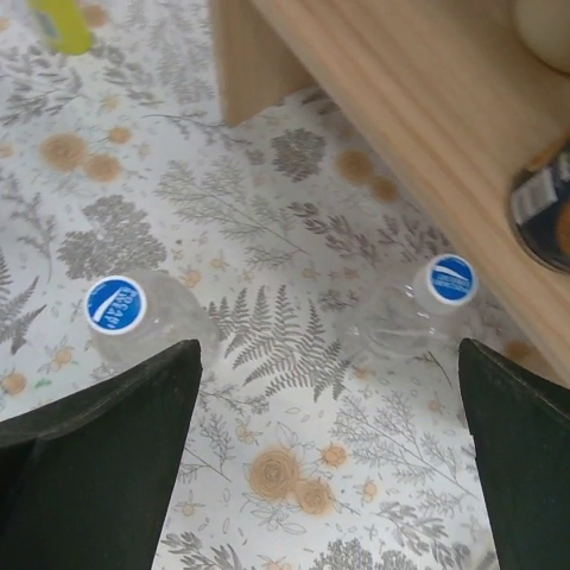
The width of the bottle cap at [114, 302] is 2.8 cm.
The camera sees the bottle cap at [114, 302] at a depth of 22.1 cm.
